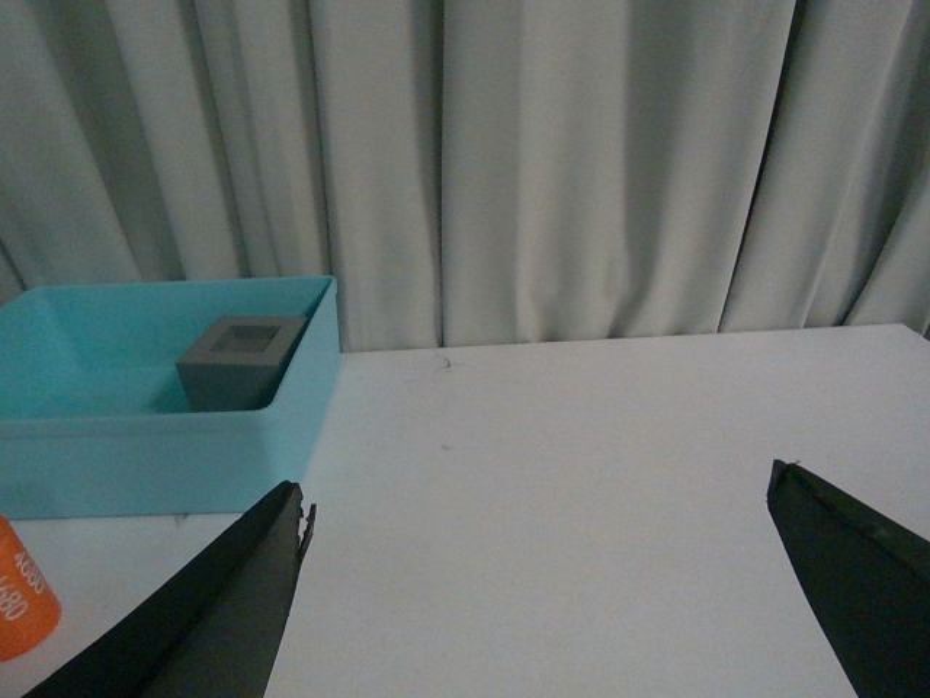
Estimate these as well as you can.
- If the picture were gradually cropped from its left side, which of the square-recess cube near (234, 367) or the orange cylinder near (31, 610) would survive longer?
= the square-recess cube
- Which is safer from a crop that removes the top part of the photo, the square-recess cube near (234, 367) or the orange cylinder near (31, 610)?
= the orange cylinder
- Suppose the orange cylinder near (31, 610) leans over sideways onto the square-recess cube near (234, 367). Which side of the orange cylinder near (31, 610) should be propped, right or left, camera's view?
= right
